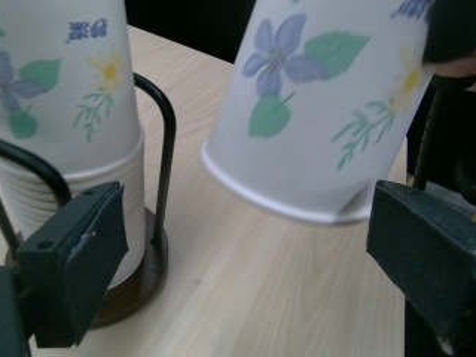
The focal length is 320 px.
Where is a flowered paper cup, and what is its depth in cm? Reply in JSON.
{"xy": [330, 79], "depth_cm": 8.5}
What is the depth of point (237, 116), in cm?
10.1
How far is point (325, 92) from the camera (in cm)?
8.7
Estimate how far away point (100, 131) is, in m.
0.134
